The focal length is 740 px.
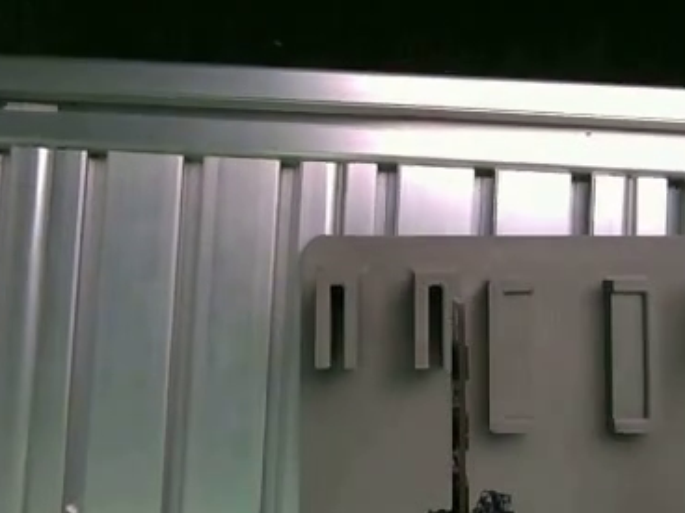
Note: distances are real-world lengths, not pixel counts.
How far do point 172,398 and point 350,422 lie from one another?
72 millimetres

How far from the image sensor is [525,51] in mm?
1068

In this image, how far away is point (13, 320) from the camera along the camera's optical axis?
30.9cm

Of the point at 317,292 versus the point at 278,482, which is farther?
the point at 278,482

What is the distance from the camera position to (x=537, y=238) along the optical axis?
0.287 metres

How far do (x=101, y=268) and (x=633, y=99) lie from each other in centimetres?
22.6

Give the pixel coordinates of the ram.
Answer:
(456, 398)

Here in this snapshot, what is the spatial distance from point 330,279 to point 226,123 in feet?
0.268

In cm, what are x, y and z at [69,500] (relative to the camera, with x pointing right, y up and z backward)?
(-10.8, -9.7, -30.6)

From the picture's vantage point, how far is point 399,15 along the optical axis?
1.081m

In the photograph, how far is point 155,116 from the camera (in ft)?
1.005

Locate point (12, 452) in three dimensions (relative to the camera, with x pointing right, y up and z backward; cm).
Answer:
(-13.1, -7.8, -30.8)

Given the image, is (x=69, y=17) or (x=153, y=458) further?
(x=69, y=17)

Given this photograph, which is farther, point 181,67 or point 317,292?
point 181,67

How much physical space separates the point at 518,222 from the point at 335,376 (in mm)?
95

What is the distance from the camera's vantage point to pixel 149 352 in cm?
30.4

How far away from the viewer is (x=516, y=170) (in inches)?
11.61

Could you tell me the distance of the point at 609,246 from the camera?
0.933 ft
